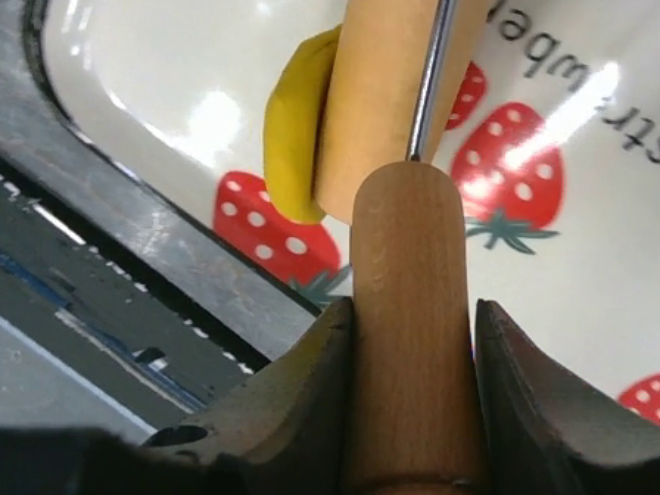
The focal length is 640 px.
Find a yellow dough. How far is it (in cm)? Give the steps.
Location: (296, 103)
Endpoints: (289, 219), (305, 40)
Span in the image = sqrt((305 - 289)^2 + (219 - 40)^2) = 180 px
Physical span: about 6.1 cm
Distance from the camera = focal length * physical span / span in the image = 640 * 6.1 / 180 = 21.7 cm
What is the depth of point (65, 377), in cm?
43.2
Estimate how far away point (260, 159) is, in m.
0.281
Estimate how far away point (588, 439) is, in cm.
7.1
